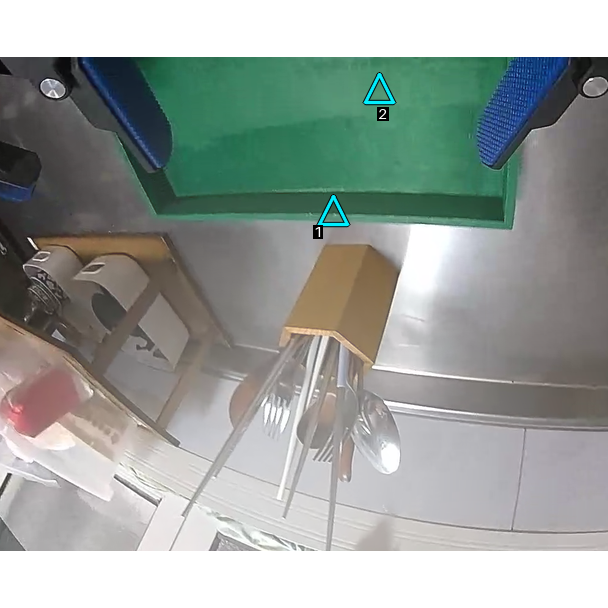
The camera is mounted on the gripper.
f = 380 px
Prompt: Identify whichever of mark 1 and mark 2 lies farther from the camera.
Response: Mark 1 is deeper.

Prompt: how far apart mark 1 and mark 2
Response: Close to 3.8 in.

